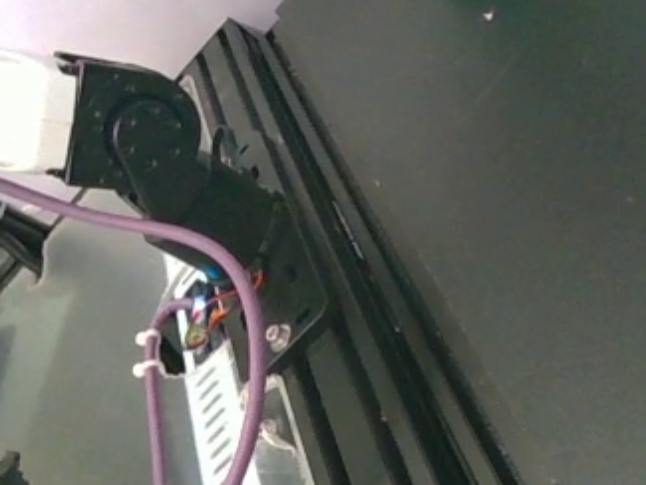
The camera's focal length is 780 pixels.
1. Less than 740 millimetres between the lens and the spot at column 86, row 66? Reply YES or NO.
YES
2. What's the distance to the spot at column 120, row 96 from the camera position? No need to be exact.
391 millimetres
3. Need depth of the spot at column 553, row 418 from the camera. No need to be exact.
290 millimetres
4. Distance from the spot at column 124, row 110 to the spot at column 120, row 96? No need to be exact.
7 millimetres
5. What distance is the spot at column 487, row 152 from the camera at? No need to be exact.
385 millimetres
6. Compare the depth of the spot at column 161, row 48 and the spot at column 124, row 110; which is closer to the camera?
the spot at column 124, row 110
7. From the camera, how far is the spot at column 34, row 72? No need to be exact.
371 millimetres
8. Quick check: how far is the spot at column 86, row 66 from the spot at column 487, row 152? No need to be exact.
200 millimetres
